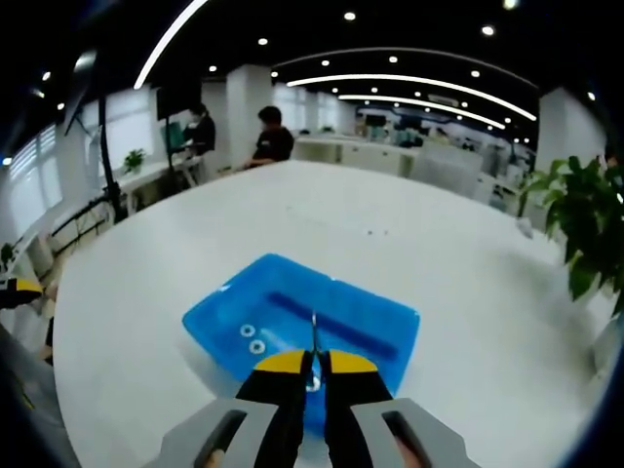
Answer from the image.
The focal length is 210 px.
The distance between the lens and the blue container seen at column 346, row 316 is 0.2 meters.
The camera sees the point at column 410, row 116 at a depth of 3.9 meters.
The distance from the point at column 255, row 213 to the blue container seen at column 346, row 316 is 0.4 meters.
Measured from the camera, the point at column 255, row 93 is 2.9 meters away.
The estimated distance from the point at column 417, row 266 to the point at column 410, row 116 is 5.4 meters.
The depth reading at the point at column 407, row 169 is 2.5 meters.
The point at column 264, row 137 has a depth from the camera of 1.8 meters.
